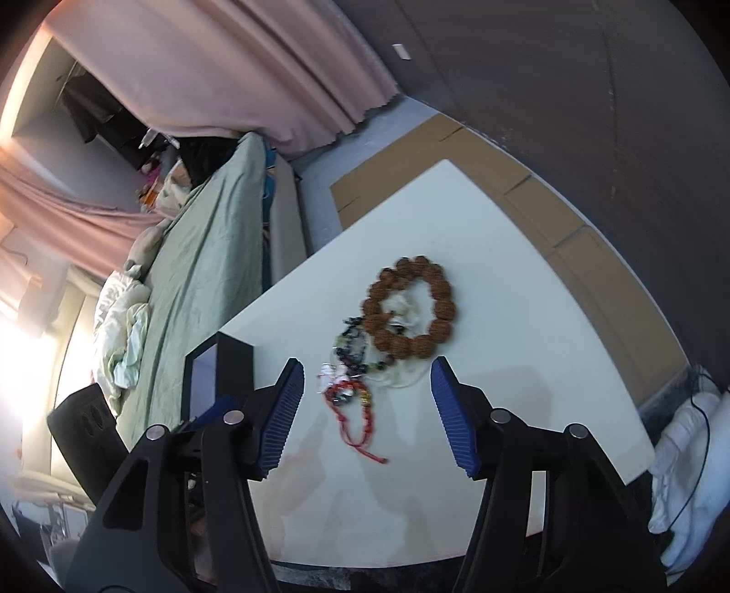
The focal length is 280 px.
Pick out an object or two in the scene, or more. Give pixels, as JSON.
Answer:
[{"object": "cable", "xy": [708, 442]}, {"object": "brown bead bracelet", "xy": [410, 310]}]

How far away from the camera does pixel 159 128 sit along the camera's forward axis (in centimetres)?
99.6

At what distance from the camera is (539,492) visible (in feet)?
0.405

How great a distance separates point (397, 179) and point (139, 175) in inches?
94.31

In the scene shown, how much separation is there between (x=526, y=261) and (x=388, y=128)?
1417 millimetres

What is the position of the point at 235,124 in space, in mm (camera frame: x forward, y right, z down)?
(1195, -703, -901)

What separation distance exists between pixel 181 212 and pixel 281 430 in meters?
1.691

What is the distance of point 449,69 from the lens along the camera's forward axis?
70.9cm

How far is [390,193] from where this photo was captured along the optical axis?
42.06 inches

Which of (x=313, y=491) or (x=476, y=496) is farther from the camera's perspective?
(x=313, y=491)

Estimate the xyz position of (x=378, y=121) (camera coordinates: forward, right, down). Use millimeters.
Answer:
(1443, 72, -1014)

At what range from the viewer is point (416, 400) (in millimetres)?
210

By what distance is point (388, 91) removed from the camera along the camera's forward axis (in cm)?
132.1

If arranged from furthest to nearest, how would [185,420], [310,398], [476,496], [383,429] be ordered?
1. [185,420]
2. [310,398]
3. [383,429]
4. [476,496]

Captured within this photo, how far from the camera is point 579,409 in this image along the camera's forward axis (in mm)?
134

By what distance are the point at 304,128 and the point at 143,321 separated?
4.302 ft

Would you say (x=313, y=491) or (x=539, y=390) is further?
(x=313, y=491)

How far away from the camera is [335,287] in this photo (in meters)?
0.322
